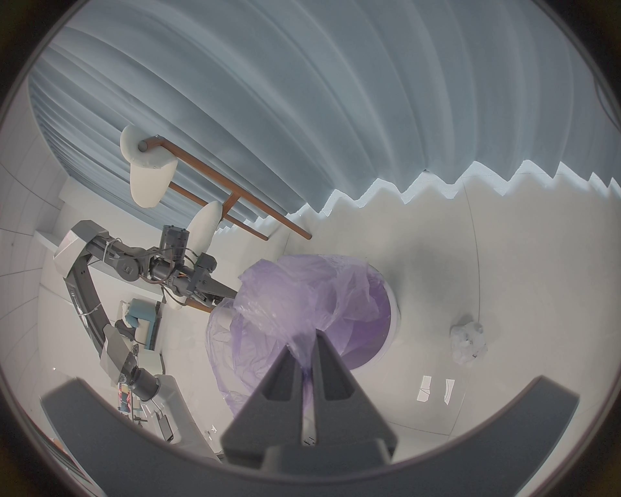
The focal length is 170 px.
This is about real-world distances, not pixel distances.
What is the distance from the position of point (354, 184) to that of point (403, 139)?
0.248 meters

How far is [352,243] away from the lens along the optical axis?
2.063ft

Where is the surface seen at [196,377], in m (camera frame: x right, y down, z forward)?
(-0.980, 1.108, 1.060)

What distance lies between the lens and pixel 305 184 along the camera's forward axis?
2.209ft

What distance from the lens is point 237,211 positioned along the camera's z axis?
3.445 feet

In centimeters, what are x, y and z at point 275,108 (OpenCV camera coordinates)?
(-10.6, -44.3, 42.2)

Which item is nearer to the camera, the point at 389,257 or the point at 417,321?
the point at 417,321

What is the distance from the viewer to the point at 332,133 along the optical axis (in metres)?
0.454

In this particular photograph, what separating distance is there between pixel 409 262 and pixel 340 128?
1.548 feet

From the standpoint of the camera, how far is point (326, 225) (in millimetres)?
751

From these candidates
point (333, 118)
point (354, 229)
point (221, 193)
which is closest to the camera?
point (333, 118)

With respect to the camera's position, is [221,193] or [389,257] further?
[221,193]

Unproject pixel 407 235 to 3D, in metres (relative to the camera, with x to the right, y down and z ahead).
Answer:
(0.324, -0.049, 0.505)

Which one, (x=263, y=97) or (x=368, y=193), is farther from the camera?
(x=368, y=193)

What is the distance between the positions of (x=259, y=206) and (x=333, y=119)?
1.245 feet

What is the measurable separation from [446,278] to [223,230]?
1770mm

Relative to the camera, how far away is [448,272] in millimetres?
382

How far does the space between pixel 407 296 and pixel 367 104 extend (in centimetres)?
51.6

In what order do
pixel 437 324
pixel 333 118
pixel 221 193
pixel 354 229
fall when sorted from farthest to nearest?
1. pixel 221 193
2. pixel 354 229
3. pixel 333 118
4. pixel 437 324

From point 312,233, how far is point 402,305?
0.497 metres

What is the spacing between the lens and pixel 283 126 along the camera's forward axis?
0.505m

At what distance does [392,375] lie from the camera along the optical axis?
36.5cm

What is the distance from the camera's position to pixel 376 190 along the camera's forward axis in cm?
65.1
